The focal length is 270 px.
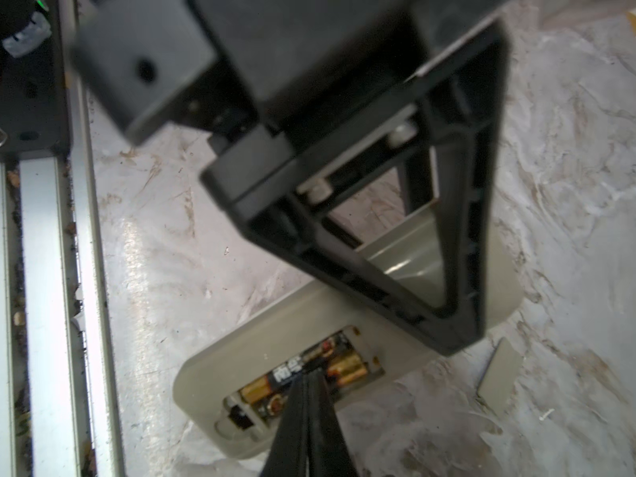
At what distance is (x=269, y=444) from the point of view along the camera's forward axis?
10.8 cm

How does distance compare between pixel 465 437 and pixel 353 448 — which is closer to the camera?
pixel 353 448

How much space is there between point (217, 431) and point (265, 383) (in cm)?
2.7

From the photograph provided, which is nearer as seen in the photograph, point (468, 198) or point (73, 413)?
point (468, 198)

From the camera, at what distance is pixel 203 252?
7.58 inches

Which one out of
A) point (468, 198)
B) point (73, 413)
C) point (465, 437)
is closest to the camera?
point (468, 198)

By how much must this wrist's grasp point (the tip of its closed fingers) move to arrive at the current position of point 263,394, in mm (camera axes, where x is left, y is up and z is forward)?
(16, -5, 5)

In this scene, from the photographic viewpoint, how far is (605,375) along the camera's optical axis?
0.258 m

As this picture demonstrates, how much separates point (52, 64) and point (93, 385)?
21.2cm

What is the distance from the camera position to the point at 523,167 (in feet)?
0.957

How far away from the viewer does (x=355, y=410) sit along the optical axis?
0.195 meters

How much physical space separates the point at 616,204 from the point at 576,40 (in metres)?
0.219

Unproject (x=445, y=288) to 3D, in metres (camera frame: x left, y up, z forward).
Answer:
(-0.040, -0.015, 0.086)

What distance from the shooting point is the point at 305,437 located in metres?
0.068

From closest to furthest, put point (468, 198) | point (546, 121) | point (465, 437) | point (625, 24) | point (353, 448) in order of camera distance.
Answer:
point (468, 198), point (353, 448), point (465, 437), point (546, 121), point (625, 24)

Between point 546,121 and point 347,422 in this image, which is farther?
point 546,121

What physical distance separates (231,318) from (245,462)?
84 millimetres

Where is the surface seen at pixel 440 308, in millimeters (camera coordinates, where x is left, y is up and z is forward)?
(-39, -21, 87)

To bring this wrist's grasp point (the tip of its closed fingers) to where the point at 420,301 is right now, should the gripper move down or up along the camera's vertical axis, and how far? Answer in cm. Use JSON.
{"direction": "up", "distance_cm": 3.1}

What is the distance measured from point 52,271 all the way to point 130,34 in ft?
0.673

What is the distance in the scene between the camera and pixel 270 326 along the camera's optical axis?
0.313 ft

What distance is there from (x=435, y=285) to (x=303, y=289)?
44 mm

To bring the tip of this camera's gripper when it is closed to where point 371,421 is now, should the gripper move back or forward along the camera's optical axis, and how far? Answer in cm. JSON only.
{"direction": "forward", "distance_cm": 10.1}

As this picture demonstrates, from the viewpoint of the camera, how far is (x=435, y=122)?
0.056m

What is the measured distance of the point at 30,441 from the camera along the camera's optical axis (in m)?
0.151

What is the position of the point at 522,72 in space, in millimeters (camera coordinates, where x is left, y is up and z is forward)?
(-245, 186, 328)

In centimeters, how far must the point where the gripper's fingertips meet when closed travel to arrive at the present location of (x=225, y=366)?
3.0
